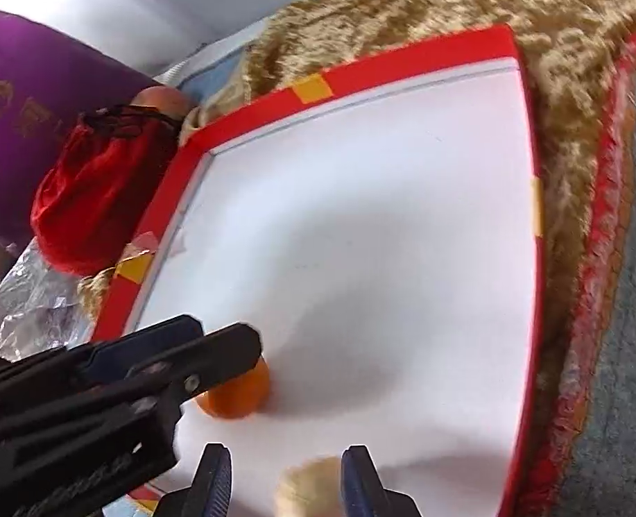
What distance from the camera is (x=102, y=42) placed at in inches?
24.38

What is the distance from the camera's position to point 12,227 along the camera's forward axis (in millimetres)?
424

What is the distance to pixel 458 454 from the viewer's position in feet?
0.429

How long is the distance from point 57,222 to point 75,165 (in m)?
0.053

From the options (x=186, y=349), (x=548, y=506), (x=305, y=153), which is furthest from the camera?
(x=305, y=153)

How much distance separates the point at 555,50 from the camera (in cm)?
18.8

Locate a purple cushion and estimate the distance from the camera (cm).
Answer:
(6,99), 34.8 cm

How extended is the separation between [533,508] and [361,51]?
296 millimetres

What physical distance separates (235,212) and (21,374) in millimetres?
176

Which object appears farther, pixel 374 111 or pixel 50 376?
pixel 374 111

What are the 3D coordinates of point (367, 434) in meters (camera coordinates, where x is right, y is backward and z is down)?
(0.021, -0.155, 0.068)

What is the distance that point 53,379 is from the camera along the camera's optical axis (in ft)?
0.488

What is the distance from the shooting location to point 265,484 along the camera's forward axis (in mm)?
168

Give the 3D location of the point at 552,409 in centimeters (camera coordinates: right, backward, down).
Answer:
(8.0, -12.1, 4.6)

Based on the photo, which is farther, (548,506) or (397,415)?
(397,415)

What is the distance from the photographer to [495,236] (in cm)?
16.4

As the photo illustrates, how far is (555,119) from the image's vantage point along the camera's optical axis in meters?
0.176

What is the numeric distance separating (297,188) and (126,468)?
0.194 m
